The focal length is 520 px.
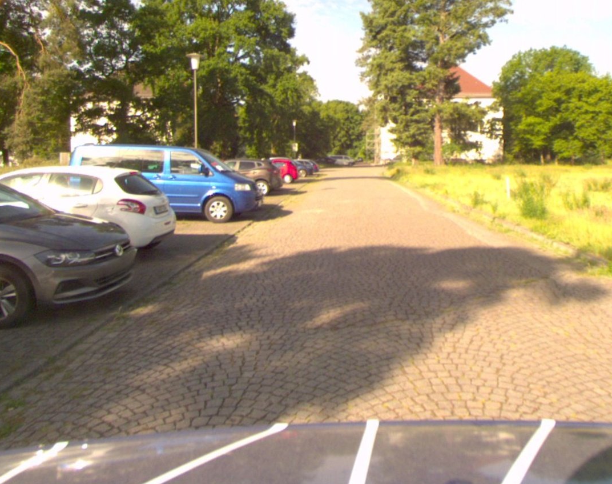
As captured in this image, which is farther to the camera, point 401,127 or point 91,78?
point 401,127

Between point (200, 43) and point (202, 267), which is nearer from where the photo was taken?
point (202, 267)

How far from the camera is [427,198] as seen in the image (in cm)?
2078

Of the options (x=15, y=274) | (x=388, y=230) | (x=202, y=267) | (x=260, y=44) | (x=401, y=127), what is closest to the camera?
(x=15, y=274)

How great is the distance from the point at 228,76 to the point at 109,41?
40.3ft

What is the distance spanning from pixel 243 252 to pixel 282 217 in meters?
5.61

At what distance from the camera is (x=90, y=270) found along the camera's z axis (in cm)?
577

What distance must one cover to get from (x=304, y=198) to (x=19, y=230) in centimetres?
1582

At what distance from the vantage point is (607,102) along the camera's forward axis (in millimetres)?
48419

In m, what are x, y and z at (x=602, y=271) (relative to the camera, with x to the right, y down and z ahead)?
(4.32, 0.45, 7.17)

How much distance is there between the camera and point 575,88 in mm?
51858

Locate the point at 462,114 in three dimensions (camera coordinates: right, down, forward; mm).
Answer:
(14764, -11838, 45933)

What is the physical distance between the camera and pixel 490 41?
151ft

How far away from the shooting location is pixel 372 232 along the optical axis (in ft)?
37.4

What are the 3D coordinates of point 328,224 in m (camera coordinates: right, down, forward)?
(0.66, -0.47, 13.03)

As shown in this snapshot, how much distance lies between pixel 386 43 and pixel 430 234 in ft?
148

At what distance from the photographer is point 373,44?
5193 cm

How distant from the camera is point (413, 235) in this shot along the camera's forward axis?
11.0 metres

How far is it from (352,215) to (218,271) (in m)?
6.94

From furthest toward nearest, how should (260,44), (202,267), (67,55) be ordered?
(260,44)
(67,55)
(202,267)

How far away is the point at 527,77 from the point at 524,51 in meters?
6.35

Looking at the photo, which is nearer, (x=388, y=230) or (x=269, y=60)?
(x=388, y=230)

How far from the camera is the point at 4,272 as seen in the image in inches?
209
